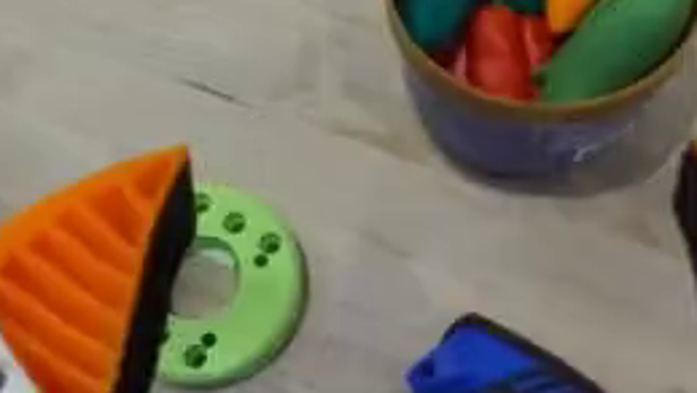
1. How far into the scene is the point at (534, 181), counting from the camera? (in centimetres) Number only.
46.9
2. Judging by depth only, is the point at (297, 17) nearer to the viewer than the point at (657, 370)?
No.
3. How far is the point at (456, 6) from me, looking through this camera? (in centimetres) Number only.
41.8
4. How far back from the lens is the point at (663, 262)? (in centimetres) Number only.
45.0
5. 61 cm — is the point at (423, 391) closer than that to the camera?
Yes.
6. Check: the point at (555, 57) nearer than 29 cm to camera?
No.
